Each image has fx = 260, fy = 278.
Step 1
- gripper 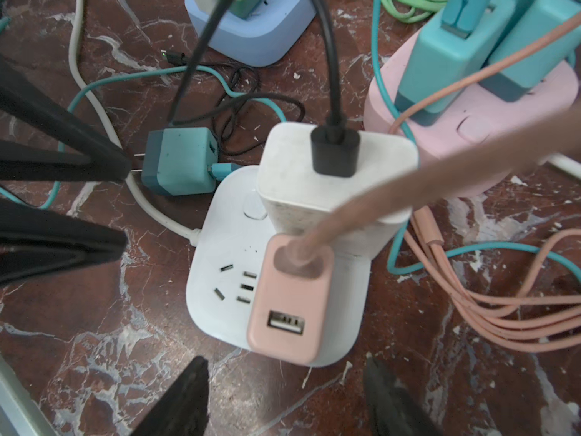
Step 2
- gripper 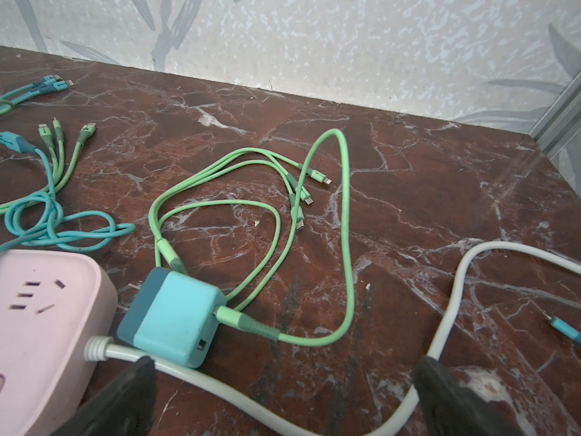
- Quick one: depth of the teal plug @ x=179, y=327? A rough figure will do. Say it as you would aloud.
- One hundred thirty-seven millimetres
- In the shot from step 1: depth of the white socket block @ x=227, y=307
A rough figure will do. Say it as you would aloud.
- One hundred thirty-nine millimetres
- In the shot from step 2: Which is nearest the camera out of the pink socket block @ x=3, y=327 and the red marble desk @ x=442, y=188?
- The pink socket block
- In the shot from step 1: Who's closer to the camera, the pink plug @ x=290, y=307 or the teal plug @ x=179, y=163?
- The pink plug
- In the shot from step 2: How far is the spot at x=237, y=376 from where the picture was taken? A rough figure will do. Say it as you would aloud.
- One hundred fifty-three millimetres
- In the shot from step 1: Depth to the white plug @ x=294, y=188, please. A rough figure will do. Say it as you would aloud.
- Ninety-two millimetres
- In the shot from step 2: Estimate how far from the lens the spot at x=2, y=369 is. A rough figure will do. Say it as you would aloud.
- One hundred sixteen millimetres
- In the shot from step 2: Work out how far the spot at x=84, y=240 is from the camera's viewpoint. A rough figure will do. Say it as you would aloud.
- One hundred ninety-eight millimetres
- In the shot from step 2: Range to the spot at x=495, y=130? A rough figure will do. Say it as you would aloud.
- Three hundred eighty-one millimetres
